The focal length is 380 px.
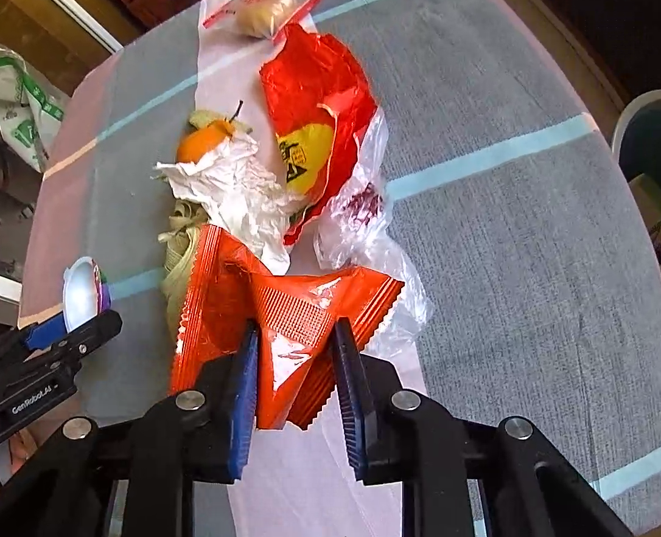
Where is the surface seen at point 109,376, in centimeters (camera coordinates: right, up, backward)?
(-17.8, -9.2, -26.0)

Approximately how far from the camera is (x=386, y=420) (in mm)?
77

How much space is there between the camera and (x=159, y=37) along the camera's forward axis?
1.288 ft

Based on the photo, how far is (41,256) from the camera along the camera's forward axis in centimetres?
34.3

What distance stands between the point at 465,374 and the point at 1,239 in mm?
2103

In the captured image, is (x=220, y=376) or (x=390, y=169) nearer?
(x=220, y=376)

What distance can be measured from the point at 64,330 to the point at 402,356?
0.24 metres

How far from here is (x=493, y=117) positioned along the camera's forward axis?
217 mm

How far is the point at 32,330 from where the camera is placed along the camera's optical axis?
209 millimetres

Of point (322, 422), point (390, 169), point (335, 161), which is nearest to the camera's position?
point (335, 161)

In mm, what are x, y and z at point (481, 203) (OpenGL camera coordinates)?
(89, 37, -207)

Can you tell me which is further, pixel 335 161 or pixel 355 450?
pixel 335 161

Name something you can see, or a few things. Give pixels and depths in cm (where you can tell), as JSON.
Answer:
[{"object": "crumpled orange-red snack wrapper", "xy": [285, 314], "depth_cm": 11.2}, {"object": "clear plastic bag", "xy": [364, 235]}]

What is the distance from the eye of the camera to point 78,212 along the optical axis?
1.104 feet

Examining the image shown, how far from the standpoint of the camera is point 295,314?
0.11 m

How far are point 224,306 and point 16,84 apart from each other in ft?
4.00

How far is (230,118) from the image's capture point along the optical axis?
29.3 cm

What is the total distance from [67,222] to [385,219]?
34.9 centimetres
